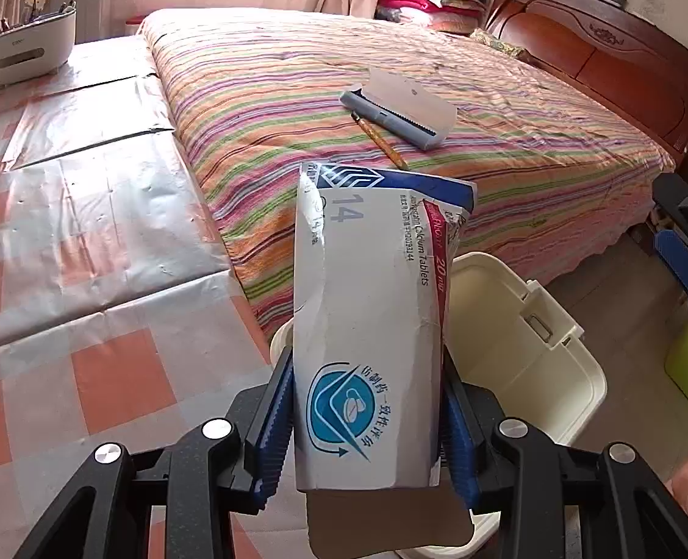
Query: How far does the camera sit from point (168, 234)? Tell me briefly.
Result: I'd say 26.6 cm.
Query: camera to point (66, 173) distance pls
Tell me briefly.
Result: Around 29.5 cm.
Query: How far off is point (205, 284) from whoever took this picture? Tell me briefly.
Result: Close to 24.1 cm.
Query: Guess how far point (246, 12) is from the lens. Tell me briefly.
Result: Its depth is about 104.7 cm.
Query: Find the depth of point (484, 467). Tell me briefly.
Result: Estimated at 6.9 cm.
